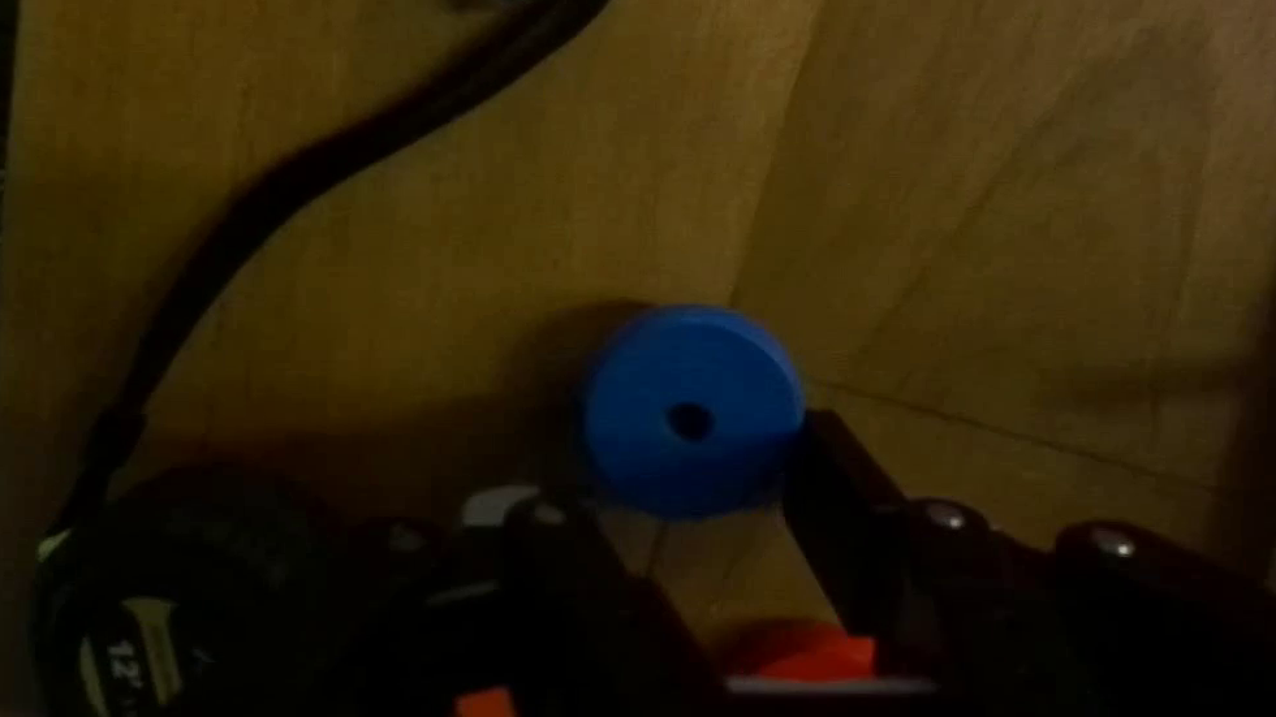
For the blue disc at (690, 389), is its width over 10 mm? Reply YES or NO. YES
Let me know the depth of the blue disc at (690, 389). approx. 0.160 m
